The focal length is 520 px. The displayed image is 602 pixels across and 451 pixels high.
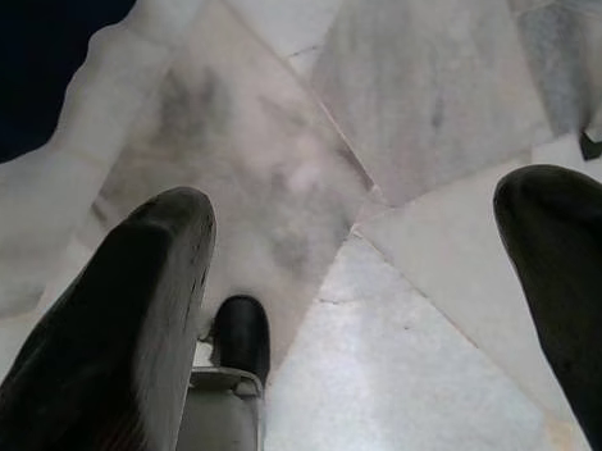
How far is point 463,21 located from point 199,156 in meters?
0.374

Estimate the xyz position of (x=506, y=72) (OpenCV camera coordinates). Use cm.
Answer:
(25.6, -19.1, 65.4)

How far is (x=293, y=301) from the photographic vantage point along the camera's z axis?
0.637 meters

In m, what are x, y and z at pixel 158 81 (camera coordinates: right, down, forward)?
(-0.181, -0.183, 0.645)

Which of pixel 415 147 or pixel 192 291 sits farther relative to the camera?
pixel 415 147

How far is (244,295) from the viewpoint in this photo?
0.636m

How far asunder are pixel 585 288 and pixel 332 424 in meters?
0.604

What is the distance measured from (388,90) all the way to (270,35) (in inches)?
6.49

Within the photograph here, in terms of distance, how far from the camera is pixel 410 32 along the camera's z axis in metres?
0.654

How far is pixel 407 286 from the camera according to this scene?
640 millimetres

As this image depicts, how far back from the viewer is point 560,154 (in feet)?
2.135

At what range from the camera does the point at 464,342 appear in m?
0.639

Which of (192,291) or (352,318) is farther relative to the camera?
(352,318)

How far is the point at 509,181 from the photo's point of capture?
98 millimetres

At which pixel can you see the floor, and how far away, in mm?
[425, 90], 652 mm

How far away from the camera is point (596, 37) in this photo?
2.152ft

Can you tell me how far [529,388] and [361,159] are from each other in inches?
13.21
